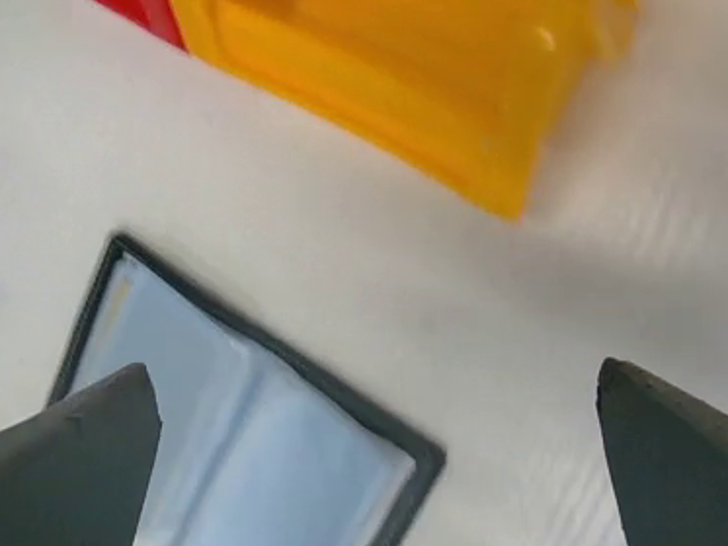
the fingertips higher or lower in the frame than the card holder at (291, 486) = Higher
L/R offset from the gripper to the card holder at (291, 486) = Left 31 millimeters
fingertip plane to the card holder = 31 millimeters
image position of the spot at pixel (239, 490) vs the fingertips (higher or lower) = Lower
